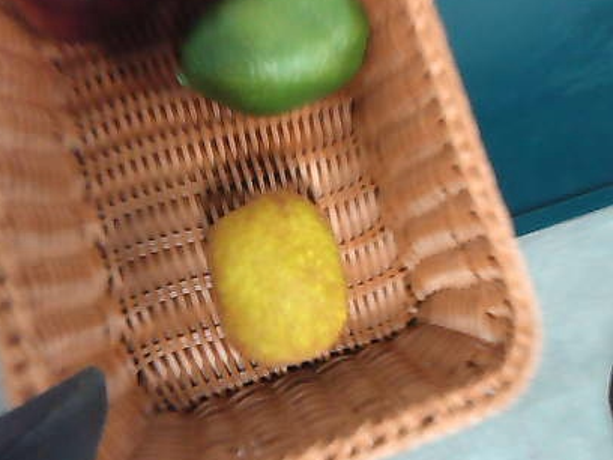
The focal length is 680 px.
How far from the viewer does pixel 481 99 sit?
13.81 inches

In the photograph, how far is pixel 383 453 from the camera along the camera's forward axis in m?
0.254

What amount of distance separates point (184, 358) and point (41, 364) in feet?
0.219

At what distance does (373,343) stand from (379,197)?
0.069m

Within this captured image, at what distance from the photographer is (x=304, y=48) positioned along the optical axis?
280 millimetres

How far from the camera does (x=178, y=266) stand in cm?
30.9

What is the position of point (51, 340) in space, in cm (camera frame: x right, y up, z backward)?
(-9.3, -4.1, -26.1)

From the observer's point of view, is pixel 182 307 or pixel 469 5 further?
pixel 469 5

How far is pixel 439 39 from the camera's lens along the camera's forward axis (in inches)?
11.26

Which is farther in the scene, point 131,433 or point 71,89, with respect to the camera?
point 71,89

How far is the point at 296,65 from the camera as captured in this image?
0.924ft

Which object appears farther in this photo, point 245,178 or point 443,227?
point 245,178

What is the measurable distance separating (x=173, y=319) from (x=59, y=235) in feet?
0.193

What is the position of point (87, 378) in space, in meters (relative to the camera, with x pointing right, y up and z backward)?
(-0.037, -0.025, -0.121)

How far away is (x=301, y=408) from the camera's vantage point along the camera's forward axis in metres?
0.282

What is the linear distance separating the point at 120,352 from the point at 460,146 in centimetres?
16.7

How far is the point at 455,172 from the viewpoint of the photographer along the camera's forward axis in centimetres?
27.9
